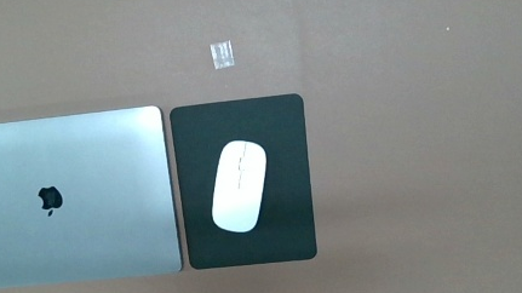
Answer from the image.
Edge to edge, the white mouse spans 57 millimeters.
From the viewpoint of this photo, the silver MacBook is 591 millimeters away.
The image puts the white mouse at a depth of 581 millimeters.
